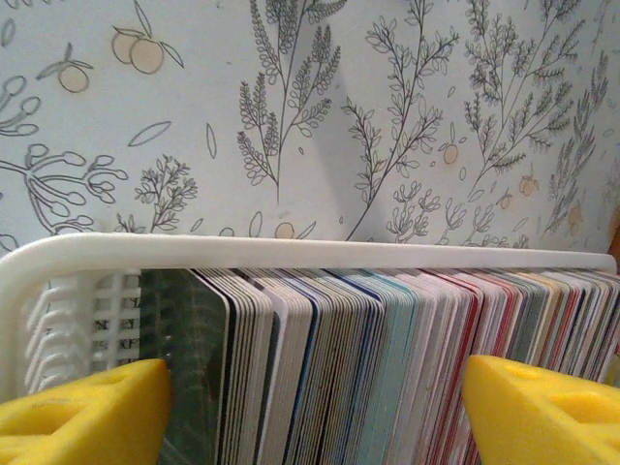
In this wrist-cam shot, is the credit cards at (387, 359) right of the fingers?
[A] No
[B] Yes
[B]
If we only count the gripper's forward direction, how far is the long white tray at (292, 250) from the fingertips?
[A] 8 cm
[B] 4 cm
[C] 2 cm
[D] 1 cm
[C]
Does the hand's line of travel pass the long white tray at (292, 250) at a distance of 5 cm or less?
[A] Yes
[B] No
[A]
